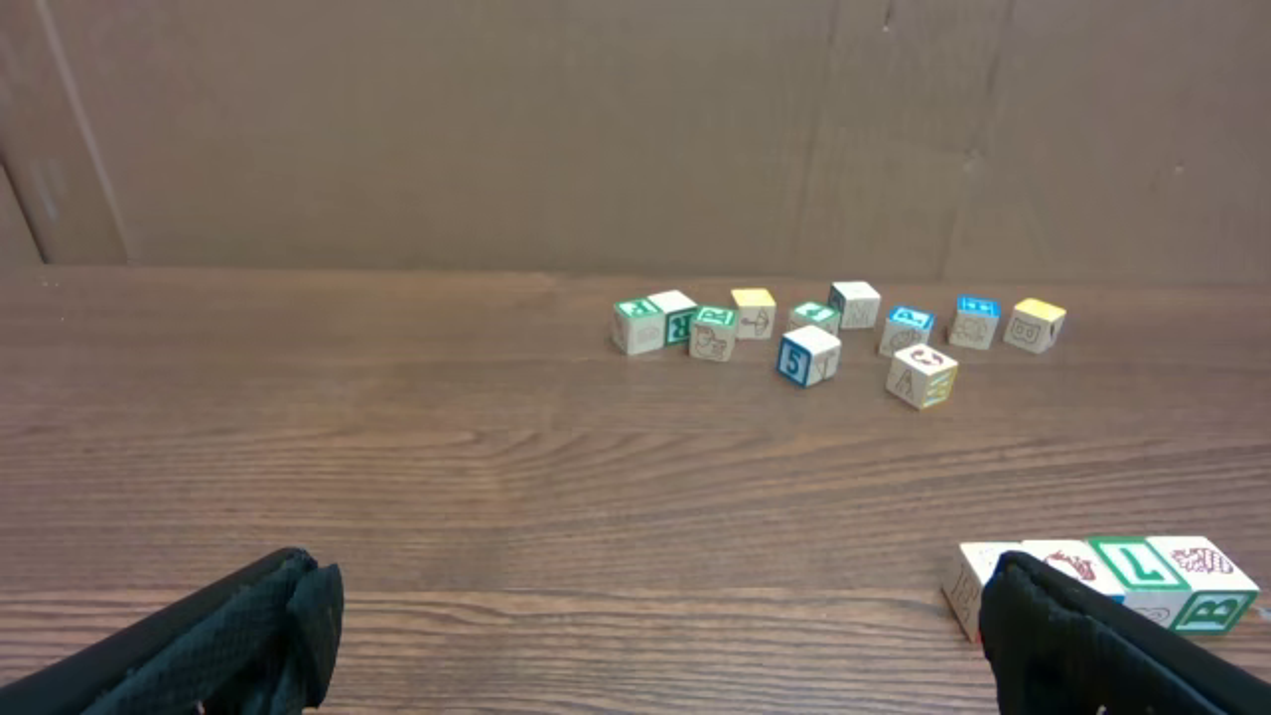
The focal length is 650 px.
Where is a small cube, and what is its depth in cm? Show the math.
Position in the image: (809, 350)
Edges: (780, 342), (835, 370)
Size in pixels = sqrt((835 - 780)^2 + (370 - 342)^2) = 62 px
Physical size: about 4.4 cm
Distance = focal length * physical size / size in pixels = 650 * 4.4 / 62 = 46.1 cm
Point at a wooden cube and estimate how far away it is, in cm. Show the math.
Position in the image: (924, 368)
Edges: (892, 362), (949, 390)
Size in pixels = sqrt((949 - 892)^2 + (390 - 362)^2) = 64 px
Physical size: about 4.2 cm
Distance = focal length * physical size / size in pixels = 650 * 4.2 / 64 = 42.7 cm
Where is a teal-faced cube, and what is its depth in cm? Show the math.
Position in the image: (711, 340)
Edges: (711, 360), (716, 307)
Size in pixels = sqrt((716 - 711)^2 + (360 - 307)^2) = 53 px
Physical size: about 4.0 cm
Distance = focal length * physical size / size in pixels = 650 * 4.0 / 53 = 49.1 cm
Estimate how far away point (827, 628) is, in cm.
28.7
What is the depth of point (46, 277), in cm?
58.4
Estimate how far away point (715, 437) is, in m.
0.406
